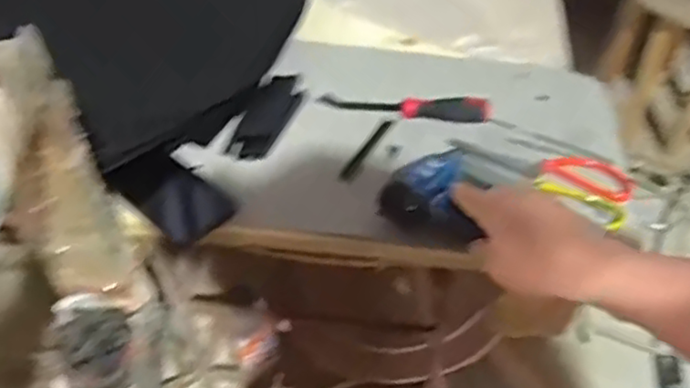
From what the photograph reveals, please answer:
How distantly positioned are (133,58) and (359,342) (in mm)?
545

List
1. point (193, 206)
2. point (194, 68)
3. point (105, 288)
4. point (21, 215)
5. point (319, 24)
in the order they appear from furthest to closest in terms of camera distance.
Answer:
point (194, 68) > point (319, 24) > point (193, 206) > point (105, 288) > point (21, 215)

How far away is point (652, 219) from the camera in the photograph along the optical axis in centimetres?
129.3

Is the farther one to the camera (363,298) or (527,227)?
(363,298)

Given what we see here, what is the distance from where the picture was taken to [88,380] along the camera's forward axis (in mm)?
674

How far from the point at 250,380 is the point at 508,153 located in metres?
0.563

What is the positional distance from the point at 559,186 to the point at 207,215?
38.1 cm

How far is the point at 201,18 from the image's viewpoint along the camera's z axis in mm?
1054

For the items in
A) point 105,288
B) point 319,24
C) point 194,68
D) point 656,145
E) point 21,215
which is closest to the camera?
point 21,215

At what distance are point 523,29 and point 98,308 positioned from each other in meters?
0.621

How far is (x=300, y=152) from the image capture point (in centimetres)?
74.1

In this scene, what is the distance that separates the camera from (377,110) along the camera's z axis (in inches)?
32.61

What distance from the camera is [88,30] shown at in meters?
1.056

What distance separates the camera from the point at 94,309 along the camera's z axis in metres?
0.687

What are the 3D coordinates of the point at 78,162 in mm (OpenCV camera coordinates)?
(-214, -25, 569)

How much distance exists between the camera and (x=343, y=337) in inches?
41.32

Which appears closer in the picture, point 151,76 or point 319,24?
point 319,24

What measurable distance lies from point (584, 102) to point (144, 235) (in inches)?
21.80

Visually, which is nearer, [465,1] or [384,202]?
[384,202]

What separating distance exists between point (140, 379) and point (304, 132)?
0.325 m

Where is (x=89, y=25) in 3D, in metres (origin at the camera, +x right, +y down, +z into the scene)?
(-0.383, -0.254, 1.057)

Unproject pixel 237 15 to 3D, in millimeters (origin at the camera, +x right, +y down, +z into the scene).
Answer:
(-158, -264, 1034)

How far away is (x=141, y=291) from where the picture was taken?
70.5 centimetres
